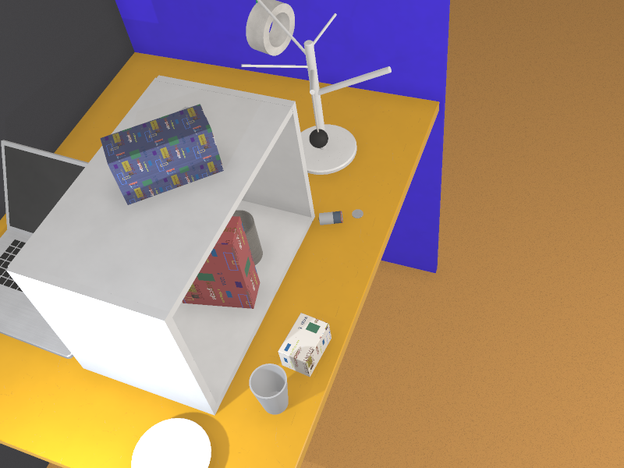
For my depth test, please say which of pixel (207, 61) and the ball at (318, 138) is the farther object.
Pixel (207, 61)

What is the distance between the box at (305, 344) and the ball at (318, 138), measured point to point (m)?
0.43 m

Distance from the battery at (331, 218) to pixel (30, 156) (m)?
0.66 m

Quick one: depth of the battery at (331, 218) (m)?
1.51 m

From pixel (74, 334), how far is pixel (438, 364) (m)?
1.20 m

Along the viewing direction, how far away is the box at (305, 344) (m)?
1.29 m

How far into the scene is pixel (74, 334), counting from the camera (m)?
1.23 m

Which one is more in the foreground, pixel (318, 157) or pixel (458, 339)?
Pixel (318, 157)

